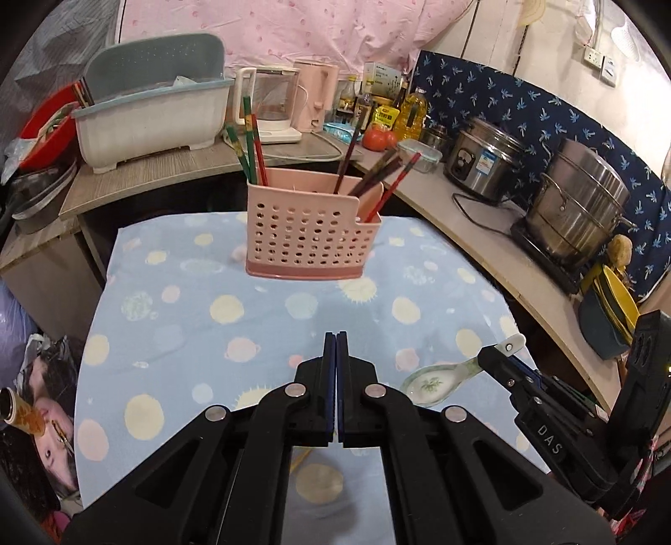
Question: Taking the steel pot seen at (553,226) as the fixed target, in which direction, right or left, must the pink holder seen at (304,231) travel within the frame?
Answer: Right.

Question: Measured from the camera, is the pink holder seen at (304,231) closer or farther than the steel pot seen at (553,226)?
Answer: Closer.

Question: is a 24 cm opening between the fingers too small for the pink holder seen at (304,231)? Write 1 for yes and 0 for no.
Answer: 0

